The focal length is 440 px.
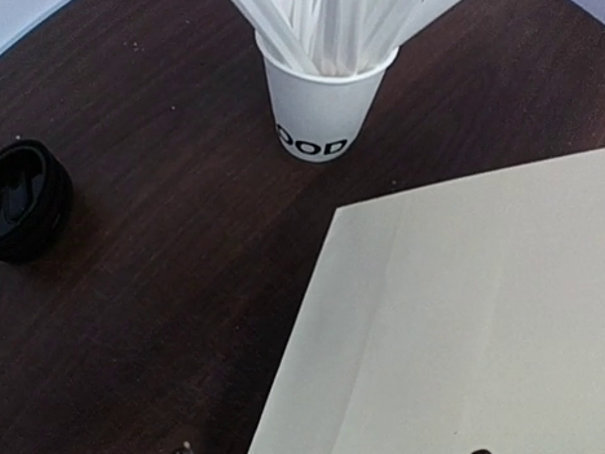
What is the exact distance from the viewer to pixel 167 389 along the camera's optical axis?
267 millimetres

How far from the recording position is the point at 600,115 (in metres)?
0.382

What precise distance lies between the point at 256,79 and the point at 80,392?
289mm

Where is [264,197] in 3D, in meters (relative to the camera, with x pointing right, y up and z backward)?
(-0.029, 0.022, -0.325)

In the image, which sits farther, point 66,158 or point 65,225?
point 66,158

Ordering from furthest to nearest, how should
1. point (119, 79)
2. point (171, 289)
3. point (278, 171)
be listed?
point (119, 79), point (278, 171), point (171, 289)

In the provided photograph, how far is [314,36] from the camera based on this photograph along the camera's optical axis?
0.205m

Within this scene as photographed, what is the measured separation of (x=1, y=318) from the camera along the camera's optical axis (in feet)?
0.913

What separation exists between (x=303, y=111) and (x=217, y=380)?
18.3cm

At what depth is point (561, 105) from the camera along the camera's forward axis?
0.382 metres

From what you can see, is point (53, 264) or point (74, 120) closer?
point (53, 264)

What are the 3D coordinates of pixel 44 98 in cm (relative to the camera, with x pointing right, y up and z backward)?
(-24.8, 12.5, -35.8)

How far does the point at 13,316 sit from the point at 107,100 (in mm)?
202

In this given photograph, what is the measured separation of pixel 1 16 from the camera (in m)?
0.380

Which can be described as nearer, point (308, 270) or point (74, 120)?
point (308, 270)

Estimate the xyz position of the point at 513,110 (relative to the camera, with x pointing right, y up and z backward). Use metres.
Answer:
(0.200, 0.114, -0.373)

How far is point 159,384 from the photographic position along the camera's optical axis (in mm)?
268

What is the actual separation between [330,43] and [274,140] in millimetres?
148

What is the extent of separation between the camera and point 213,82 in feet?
1.204

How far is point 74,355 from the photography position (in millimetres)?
272

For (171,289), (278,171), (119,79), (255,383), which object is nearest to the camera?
(255,383)

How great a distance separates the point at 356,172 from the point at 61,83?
0.295 meters

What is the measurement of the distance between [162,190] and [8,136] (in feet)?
0.590
